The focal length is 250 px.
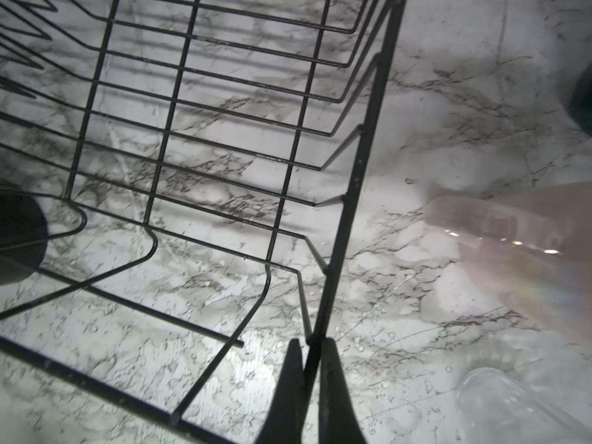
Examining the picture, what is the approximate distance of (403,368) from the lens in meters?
0.215

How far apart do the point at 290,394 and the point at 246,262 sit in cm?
17.3

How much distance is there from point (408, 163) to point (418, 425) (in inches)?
8.36

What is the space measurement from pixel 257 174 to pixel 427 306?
7.32 inches

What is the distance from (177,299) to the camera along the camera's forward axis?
24.8cm

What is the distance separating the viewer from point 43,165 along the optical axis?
0.890ft

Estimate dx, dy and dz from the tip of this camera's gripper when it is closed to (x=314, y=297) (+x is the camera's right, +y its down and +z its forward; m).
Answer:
(0.011, 0.015, 0.130)

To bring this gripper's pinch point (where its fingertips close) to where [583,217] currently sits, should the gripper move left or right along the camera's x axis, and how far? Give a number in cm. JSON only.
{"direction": "right", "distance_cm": 12.1}

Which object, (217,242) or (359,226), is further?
(217,242)

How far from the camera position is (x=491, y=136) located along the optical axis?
20.2 centimetres

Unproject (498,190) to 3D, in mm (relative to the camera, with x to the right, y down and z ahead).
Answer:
(173, -25, 201)

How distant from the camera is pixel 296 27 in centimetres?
22.5

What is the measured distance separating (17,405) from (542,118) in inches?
22.09

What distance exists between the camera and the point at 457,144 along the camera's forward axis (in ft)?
0.676

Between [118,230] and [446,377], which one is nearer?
[446,377]

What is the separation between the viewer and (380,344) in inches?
8.57

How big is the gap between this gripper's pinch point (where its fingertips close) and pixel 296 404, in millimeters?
30

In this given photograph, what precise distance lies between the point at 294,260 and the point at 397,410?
15.1 centimetres

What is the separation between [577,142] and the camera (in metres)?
0.191

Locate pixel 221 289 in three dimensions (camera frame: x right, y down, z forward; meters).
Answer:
(-0.069, 0.059, 0.240)

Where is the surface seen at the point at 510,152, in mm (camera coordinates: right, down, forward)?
(183, -55, 199)

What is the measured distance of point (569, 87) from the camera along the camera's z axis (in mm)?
192

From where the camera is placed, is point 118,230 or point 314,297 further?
point 118,230

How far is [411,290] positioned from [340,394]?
171 millimetres

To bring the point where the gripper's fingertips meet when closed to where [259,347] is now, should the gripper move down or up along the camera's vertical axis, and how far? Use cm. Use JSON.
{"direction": "down", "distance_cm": 5.9}
